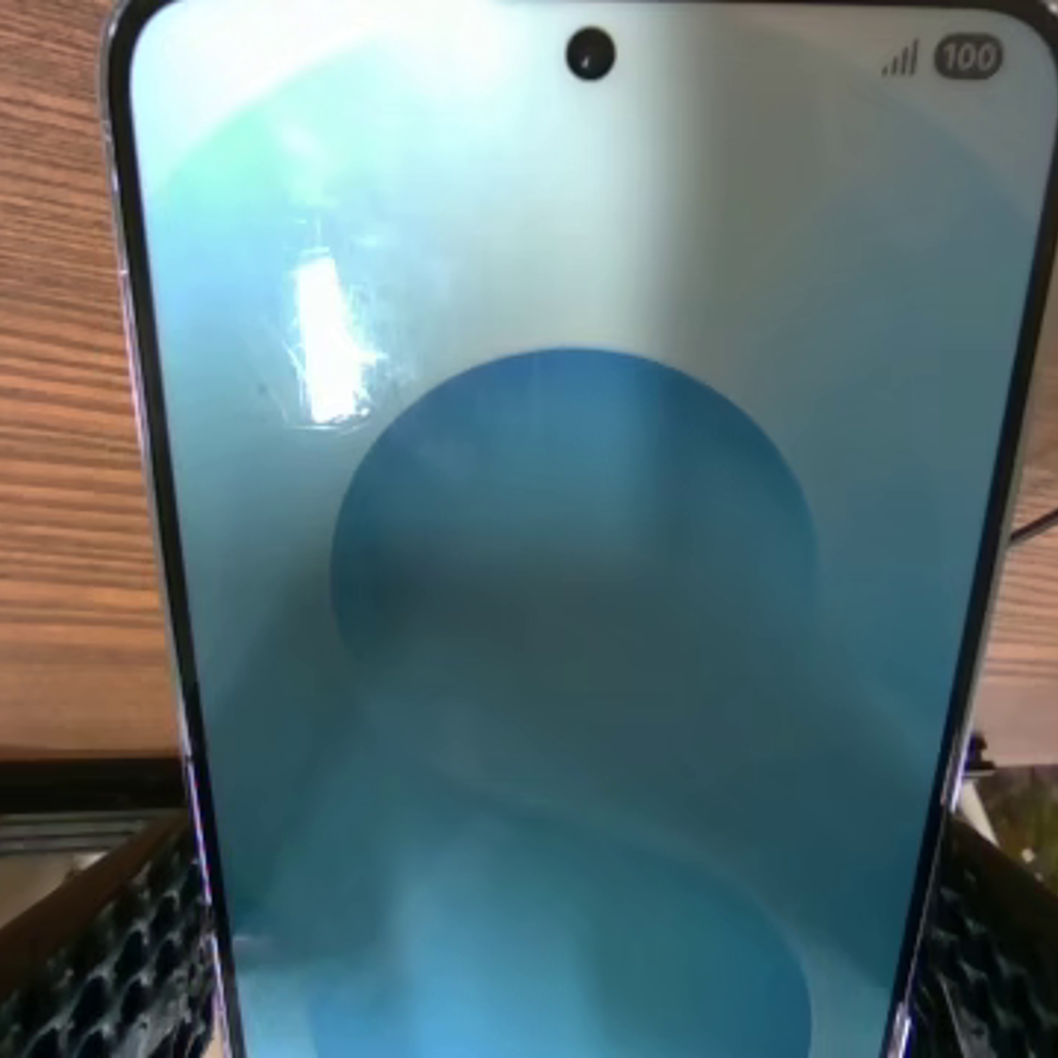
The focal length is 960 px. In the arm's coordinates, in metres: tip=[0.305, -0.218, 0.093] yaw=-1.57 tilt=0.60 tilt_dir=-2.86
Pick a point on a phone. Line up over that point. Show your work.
Phone: pixel (586, 263)
Where the gripper would land: (557, 869)
Gap right in the picture ≈ 0.008 m
Gap up in the picture ≈ 0.049 m
Picture right, in the arm's axes = (cos(yaw), sin(yaw)) = (cos(-1.57), sin(-1.57)) = (0.001, -1.000)
Picture up, in the arm's axes = (-sin(yaw), cos(yaw)) = (1.000, 0.001)
Move = gap right × picture right + gap up × picture up = 0.008 × (0.001, -1.000) + 0.049 × (1.000, 0.001) = (0.049, -0.008) m
New position = tip + move = (0.305, -0.218) + (0.049, -0.008) = (0.354, -0.226) m
Length of the move = √(0.049² + (-0.008)²) = 0.050 m
Lined up before moving (within 0.02 m)? 0.050 ≥ 0.02, so no
